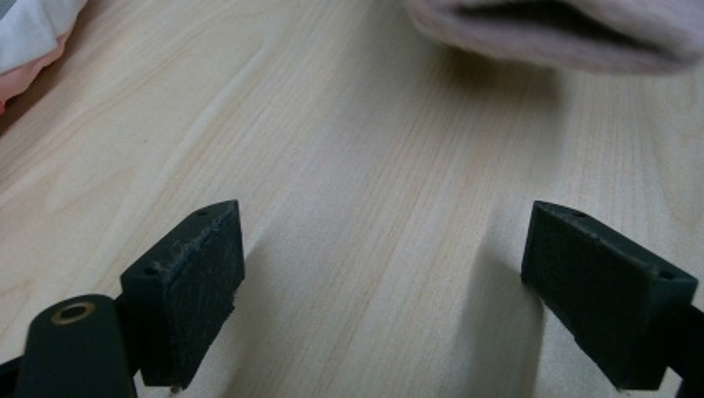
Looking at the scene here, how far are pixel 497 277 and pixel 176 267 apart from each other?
0.083 m

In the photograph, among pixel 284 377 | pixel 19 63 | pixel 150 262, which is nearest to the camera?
pixel 150 262

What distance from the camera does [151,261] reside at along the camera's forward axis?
0.063m

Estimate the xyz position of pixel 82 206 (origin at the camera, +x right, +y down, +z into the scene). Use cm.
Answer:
(-8.5, 0.2, 11.2)

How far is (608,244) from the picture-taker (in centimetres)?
6.4

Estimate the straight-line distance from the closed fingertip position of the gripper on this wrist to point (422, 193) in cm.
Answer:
1.6

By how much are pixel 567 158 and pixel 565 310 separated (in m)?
0.066

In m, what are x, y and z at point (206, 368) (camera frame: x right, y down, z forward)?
(-0.037, 0.043, 0.091)

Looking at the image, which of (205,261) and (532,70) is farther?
(532,70)

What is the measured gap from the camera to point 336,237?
108mm

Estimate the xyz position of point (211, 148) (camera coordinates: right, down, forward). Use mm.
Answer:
(-48, -17, 123)

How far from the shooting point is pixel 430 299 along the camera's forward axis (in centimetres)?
9.9

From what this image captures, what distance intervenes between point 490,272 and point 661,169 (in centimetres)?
7.3

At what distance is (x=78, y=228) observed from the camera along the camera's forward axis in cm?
10.9

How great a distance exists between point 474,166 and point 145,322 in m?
0.101

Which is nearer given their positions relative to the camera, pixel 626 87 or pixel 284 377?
pixel 284 377

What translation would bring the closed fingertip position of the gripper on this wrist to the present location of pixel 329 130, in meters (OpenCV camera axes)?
(-0.018, -0.032, 0.013)

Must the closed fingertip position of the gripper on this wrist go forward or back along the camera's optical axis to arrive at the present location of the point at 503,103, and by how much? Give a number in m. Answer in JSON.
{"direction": "forward", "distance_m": 0.020}

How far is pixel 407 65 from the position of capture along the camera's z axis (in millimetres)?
142

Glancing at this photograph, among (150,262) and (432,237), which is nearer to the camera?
(150,262)

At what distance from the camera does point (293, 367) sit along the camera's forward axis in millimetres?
91

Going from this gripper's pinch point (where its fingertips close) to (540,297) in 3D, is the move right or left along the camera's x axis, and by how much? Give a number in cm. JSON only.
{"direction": "right", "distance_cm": 4.3}

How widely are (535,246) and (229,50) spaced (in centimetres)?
13.2

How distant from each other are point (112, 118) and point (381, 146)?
0.318 ft

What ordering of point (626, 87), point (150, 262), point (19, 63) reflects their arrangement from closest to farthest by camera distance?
point (150, 262) → point (19, 63) → point (626, 87)

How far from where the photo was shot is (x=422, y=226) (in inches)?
4.32

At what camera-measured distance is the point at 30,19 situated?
0.123m
